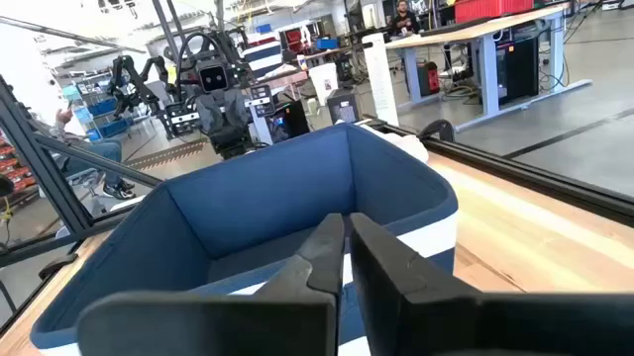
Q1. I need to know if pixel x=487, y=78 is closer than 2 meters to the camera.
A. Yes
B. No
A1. B

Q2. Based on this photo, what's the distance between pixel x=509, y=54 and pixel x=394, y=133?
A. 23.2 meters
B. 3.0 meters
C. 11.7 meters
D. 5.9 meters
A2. B

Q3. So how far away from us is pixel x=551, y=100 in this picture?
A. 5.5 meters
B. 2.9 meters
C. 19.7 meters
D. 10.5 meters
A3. B

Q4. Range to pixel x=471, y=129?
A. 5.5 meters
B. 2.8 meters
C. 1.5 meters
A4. B

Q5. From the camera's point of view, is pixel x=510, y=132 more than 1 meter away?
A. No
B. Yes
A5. B

